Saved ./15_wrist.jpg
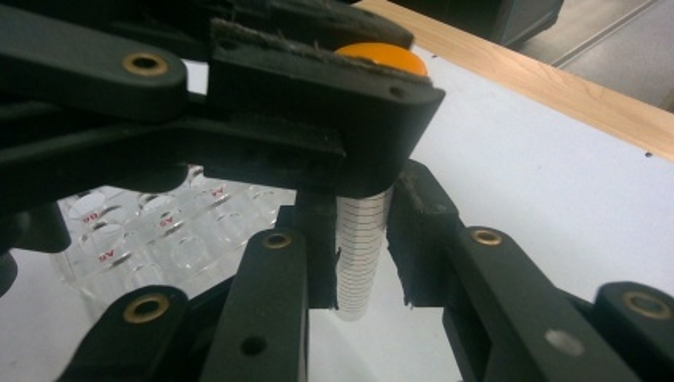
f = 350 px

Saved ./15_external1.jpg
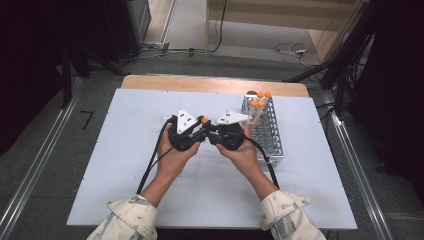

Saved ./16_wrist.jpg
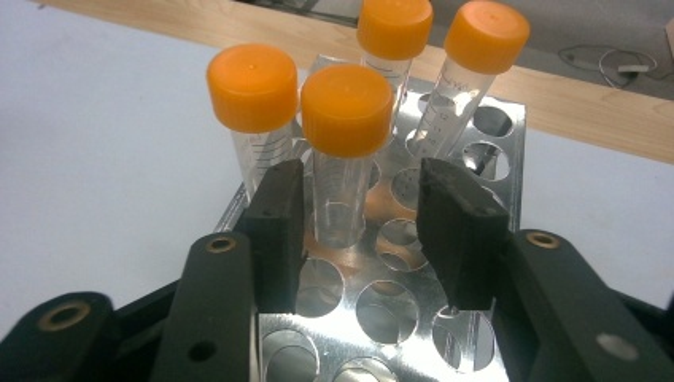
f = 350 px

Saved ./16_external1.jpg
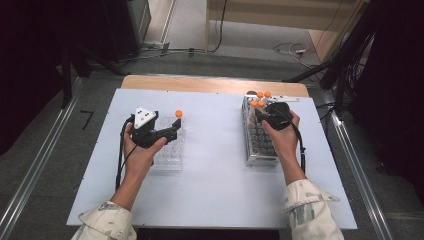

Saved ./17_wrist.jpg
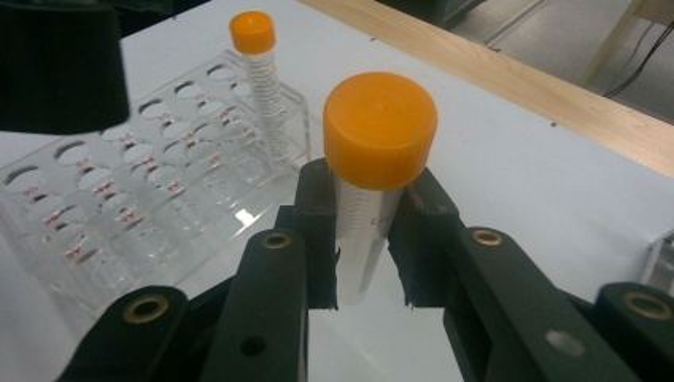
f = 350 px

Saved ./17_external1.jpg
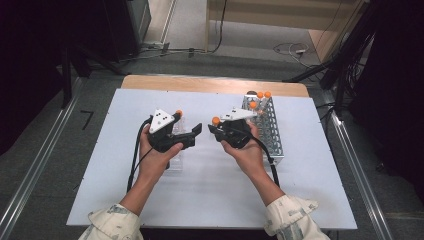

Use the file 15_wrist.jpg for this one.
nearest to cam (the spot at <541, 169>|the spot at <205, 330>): The spot at <205, 330>.
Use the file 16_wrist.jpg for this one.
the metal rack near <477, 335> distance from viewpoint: 4.0 inches.
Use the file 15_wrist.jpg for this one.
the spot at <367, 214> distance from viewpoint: 3.6 inches.
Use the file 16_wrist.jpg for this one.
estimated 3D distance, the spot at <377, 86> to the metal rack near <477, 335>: 3.0 inches.
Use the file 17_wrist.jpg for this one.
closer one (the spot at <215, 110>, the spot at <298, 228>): The spot at <298, 228>.
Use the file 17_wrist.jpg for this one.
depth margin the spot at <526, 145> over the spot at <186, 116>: 3.2 inches.
